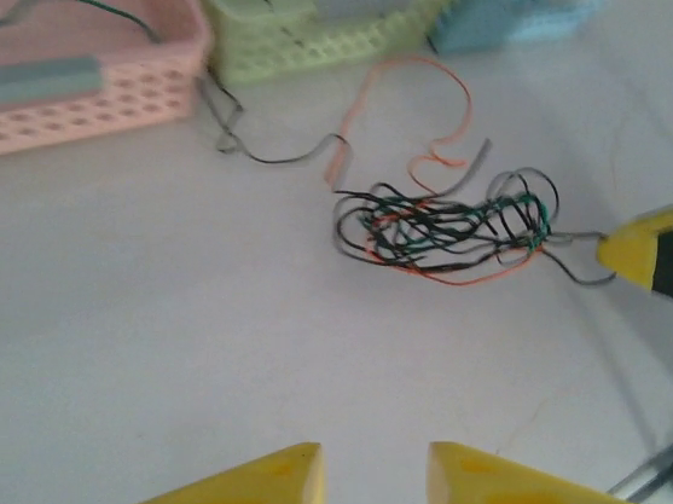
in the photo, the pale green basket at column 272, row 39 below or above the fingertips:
Above
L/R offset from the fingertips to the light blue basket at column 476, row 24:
Right: 90 mm
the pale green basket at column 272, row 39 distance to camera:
323 mm
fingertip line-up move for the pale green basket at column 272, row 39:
Left: 69 mm; up: 86 mm
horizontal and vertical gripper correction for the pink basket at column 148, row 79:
Left: 136 mm; up: 63 mm
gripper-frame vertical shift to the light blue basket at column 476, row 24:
Up: 102 mm
